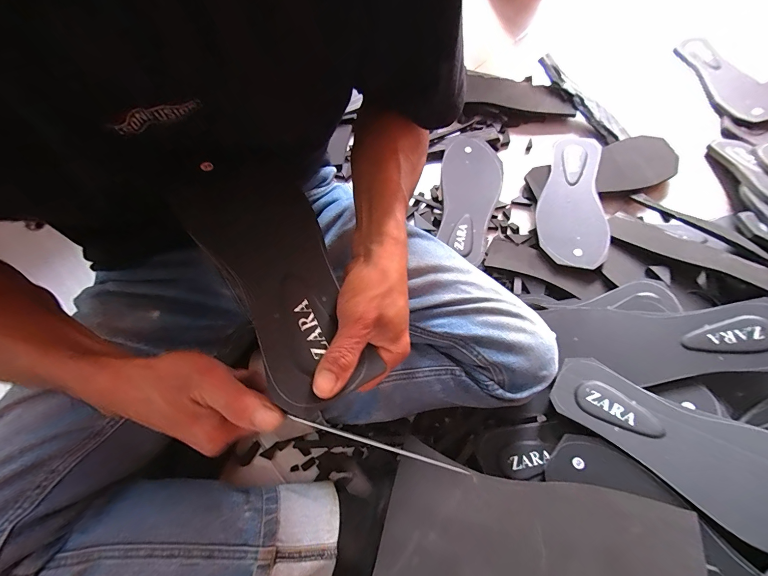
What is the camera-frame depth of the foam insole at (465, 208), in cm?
55.3
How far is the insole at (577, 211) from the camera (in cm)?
52.9
